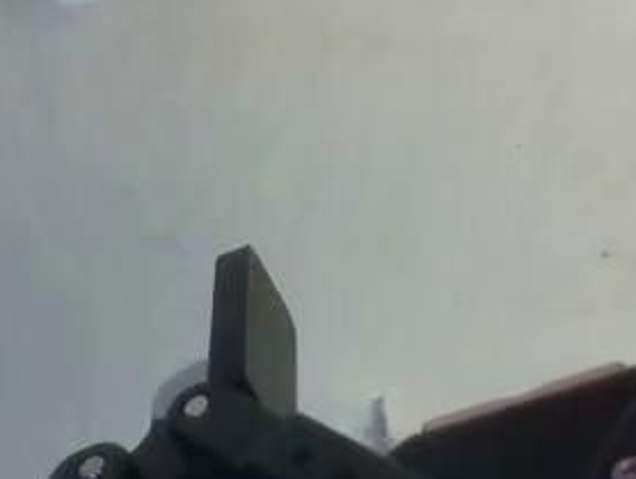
**What's the camera's distance to the surface at column 161, row 8?
(A) 9.1 inches
(B) 2.7 inches
(C) 16.8 inches
(D) 5.0 inches**
C

**Based on this photo, what's the distance between the surface at column 161, row 8 and the surface at column 131, row 161?
(A) 1.3 inches
(B) 2.1 inches**
B

**Are the camera and the surface at column 486, row 276 separated by more than 8 inches?
(A) Yes
(B) No**
A

**Say how far the surface at column 40, row 331 is from the surface at column 486, row 276.
(A) 10.7 inches
(B) 6.3 inches
(C) 3.7 inches**
B

**How far is the surface at column 307, row 308 from me, looking through this camera?
(A) 19.6 inches
(B) 29.7 inches**
A

**What's the depth to the surface at column 207, row 324?
(A) 40.6 inches
(B) 9.4 inches
(C) 19.6 inches
(D) 84.3 inches**
C

